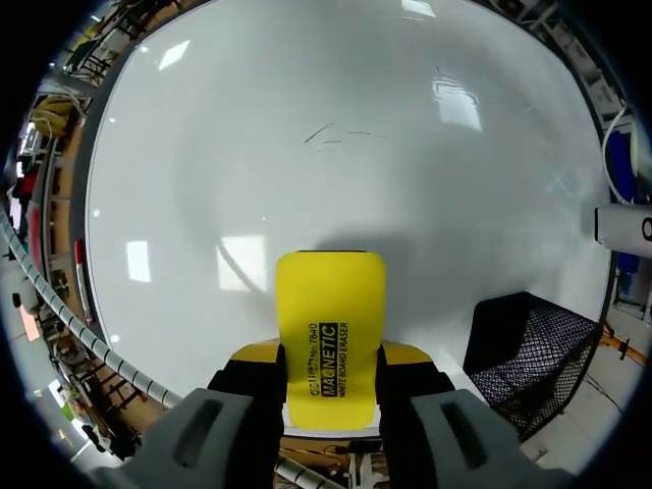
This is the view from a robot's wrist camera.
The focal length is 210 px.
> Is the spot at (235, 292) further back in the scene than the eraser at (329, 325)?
yes
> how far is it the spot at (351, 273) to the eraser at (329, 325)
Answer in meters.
about 0.024m
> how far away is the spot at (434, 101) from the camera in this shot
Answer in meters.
about 0.124m
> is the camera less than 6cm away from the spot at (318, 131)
no
